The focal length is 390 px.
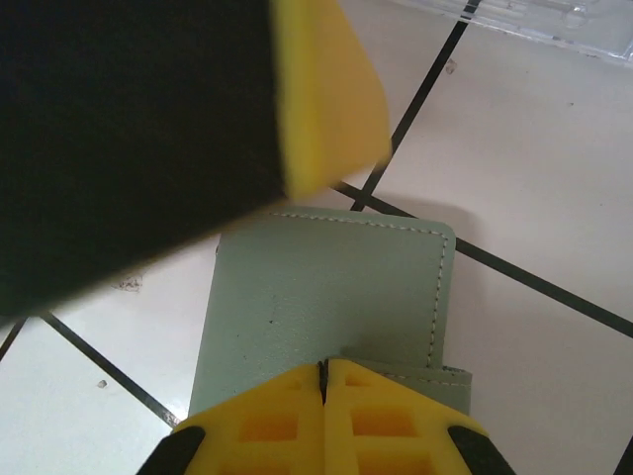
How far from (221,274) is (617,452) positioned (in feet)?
0.395

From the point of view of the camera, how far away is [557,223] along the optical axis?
119mm

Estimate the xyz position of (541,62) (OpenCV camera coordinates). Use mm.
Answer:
(76, -60, 130)

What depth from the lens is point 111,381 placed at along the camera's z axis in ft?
0.471

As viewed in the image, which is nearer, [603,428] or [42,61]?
[42,61]

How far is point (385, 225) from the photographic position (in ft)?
0.368

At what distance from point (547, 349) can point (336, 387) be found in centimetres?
7.3

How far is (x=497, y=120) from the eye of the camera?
5.09 inches

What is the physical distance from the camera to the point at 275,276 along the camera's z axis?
0.379ft

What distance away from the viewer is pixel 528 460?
0.108 m

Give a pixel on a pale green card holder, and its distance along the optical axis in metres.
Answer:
(326, 287), 0.112 metres

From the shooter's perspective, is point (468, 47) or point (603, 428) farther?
point (468, 47)

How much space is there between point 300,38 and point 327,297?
0.076 m

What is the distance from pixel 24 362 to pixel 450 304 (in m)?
0.164

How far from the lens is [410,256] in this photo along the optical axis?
0.110 metres

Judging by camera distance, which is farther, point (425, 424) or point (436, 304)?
point (436, 304)

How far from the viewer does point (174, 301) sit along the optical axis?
14.4 centimetres

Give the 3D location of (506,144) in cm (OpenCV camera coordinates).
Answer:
(6.2, -3.2, 12.7)
